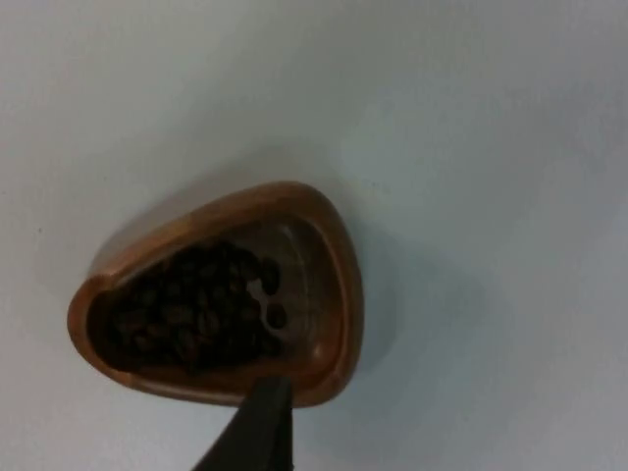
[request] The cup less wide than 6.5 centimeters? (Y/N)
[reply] N
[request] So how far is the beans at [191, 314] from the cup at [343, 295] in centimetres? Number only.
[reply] 5
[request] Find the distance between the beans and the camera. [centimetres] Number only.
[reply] 20
